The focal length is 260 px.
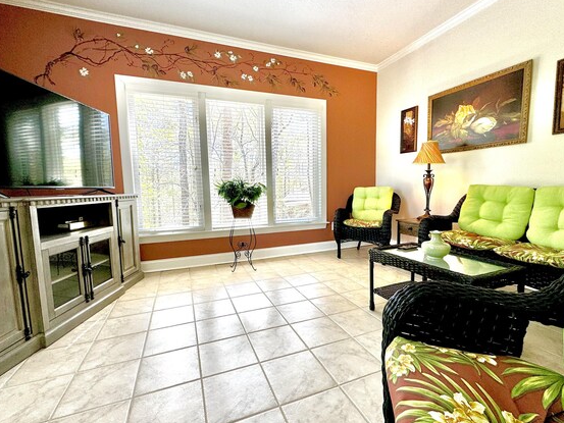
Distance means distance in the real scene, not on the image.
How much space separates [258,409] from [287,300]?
1088mm

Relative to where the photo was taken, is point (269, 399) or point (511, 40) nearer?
point (269, 399)

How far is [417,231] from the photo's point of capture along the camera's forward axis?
2.73 metres

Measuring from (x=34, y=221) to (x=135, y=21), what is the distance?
2345 millimetres

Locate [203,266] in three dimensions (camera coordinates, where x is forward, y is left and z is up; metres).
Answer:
(3.20, 0.96, -0.67)

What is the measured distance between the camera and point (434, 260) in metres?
1.71

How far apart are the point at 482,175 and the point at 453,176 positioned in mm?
321

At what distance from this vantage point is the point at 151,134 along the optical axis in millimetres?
2923

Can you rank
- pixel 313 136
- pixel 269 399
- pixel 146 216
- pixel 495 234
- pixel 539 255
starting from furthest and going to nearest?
pixel 313 136 > pixel 146 216 > pixel 495 234 > pixel 539 255 > pixel 269 399

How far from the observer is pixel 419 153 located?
292 centimetres

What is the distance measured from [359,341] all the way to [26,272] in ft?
6.52

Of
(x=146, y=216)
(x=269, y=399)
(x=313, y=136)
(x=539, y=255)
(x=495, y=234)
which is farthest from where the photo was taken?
(x=313, y=136)

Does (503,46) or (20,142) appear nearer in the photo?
(20,142)

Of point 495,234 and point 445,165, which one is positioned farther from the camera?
point 445,165

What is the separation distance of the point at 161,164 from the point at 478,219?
329 cm

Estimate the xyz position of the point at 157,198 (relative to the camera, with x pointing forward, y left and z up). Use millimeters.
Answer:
(2991, 1409, 147)

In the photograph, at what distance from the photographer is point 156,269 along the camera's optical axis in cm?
302

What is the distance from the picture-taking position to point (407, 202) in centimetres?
358

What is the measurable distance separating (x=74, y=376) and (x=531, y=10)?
13.6 feet

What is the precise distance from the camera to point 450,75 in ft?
9.69

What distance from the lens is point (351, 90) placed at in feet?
12.5

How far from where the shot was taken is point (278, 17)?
107 inches

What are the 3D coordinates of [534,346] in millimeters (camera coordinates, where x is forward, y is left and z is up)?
(1496, -1445, -771)
